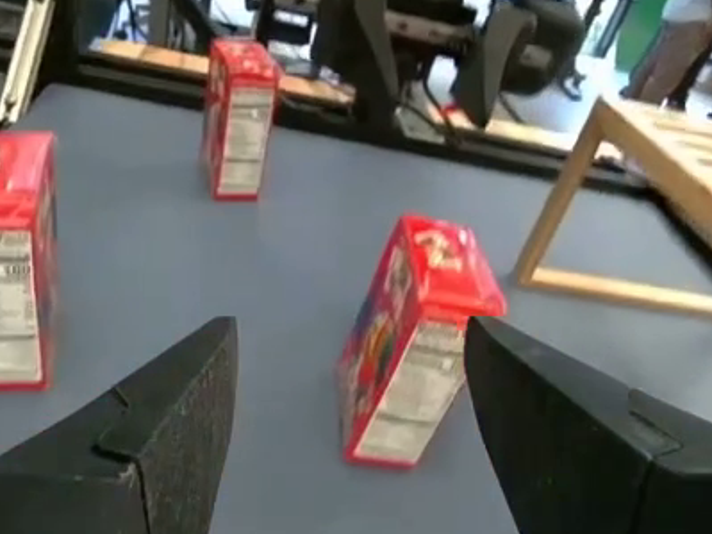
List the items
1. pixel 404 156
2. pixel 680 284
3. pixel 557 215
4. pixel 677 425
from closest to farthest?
pixel 677 425, pixel 557 215, pixel 680 284, pixel 404 156

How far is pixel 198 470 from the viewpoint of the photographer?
75mm

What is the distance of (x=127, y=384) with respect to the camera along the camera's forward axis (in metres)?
0.074

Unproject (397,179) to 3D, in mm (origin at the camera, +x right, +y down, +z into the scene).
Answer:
(43, -95, 626)

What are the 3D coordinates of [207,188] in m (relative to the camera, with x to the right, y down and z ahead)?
(-0.135, -0.071, 0.514)

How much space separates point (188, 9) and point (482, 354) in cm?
59.5

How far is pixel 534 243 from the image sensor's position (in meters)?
0.502

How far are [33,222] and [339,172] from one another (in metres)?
0.389

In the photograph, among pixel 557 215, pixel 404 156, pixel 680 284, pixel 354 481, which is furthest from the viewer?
pixel 404 156

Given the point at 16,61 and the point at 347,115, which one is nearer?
the point at 16,61

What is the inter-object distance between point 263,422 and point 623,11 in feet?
16.517

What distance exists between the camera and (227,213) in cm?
49.1

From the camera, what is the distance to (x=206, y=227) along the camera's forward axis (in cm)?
46.6

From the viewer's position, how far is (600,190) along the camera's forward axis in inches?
29.14

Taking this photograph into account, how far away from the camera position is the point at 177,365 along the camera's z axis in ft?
0.266

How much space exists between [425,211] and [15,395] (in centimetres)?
39.9

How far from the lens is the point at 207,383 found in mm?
77

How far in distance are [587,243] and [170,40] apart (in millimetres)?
1372

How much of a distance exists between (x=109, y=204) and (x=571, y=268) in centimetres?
42.3

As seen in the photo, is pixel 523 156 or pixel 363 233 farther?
pixel 523 156

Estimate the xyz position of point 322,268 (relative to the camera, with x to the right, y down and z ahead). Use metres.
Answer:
(-0.028, 0.001, 0.463)

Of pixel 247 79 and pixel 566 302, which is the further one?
pixel 566 302

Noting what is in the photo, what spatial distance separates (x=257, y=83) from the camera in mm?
448
